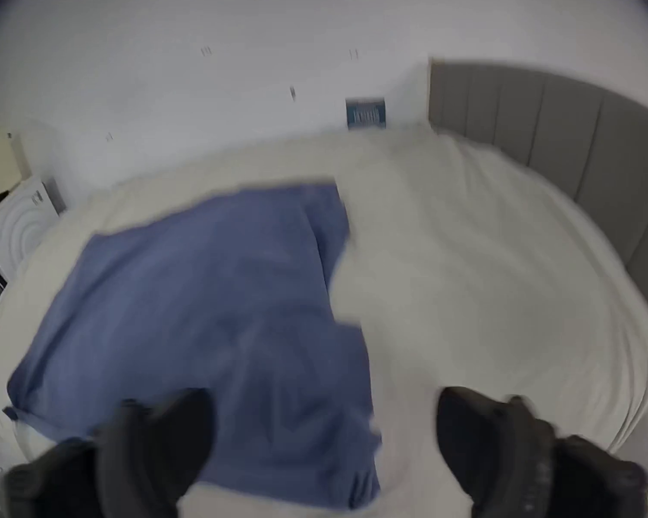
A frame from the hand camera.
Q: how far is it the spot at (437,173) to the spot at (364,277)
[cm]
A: That's roughly 34.4 centimeters.
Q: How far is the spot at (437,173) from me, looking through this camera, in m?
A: I'd say 0.480 meters.
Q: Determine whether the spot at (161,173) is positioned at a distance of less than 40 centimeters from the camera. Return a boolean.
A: false
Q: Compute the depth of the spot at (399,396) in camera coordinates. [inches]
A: Estimated at 7.3 inches.
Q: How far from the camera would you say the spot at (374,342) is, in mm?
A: Roughly 229 millimeters.
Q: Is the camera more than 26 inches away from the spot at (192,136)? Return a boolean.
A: true
